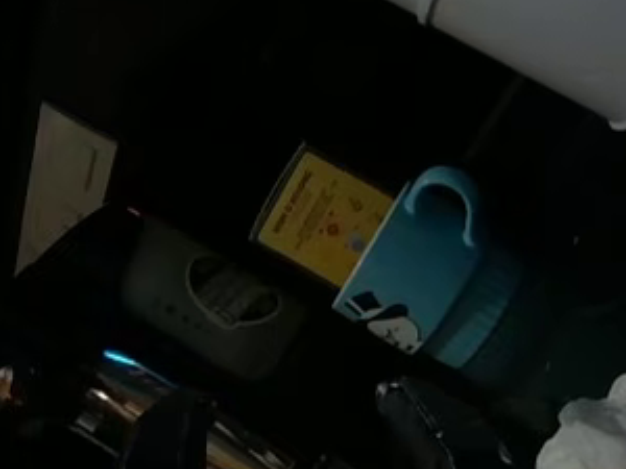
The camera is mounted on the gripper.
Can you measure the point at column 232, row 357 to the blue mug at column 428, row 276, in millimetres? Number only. 168
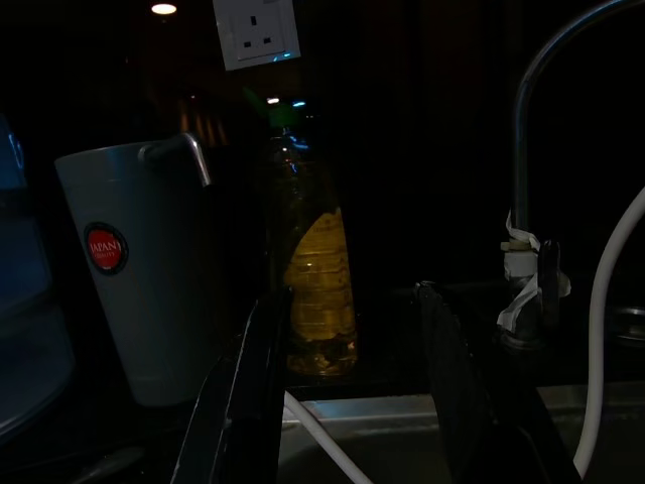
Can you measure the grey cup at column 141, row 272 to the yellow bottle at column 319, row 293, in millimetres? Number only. 165
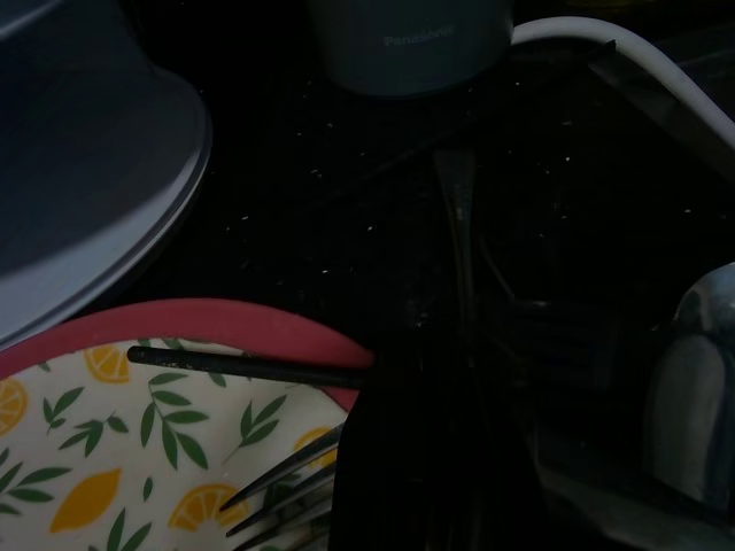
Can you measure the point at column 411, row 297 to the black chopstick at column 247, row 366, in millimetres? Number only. 60
